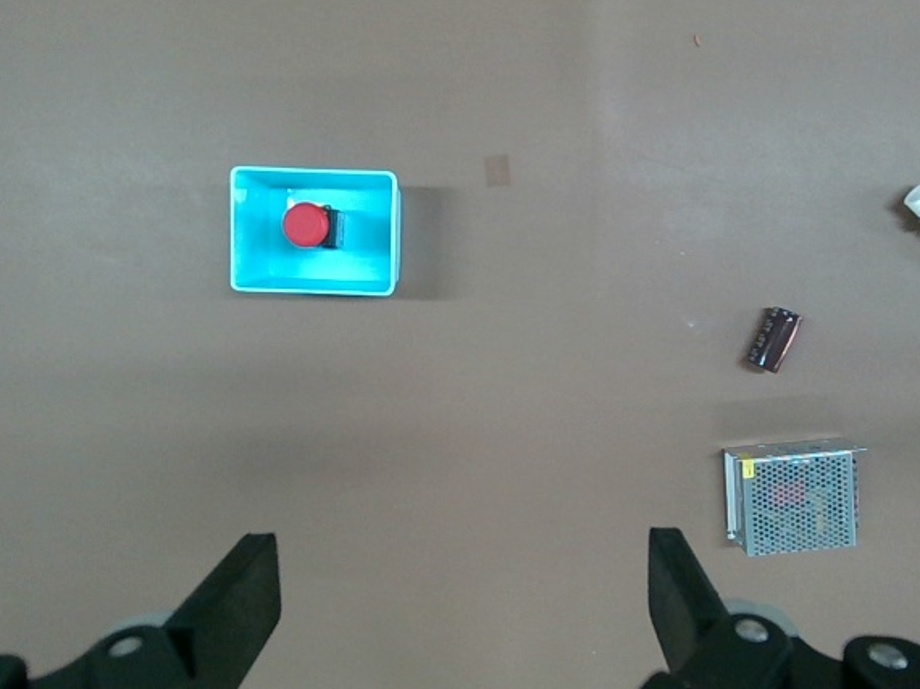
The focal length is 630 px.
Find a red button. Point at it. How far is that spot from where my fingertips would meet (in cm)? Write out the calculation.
Where the fingertips would meet: at (467, 545), depth ≈ 16.4 cm
Red button: at (305, 221), depth ≈ 53.1 cm
Ahead = object depth − fingertip depth = 53.1 − 16.4 = 36.7 cm
Right of the fingertips ≈ -16.1 cm
Down from the fingertips ≈ -13.6 cm
Total distance = √(ahead² + right² + down²) = √(36.7² + (-16.1)² + (-13.6)²) = 42.3 cm
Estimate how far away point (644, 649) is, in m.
0.653
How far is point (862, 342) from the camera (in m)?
0.630
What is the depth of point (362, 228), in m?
0.609
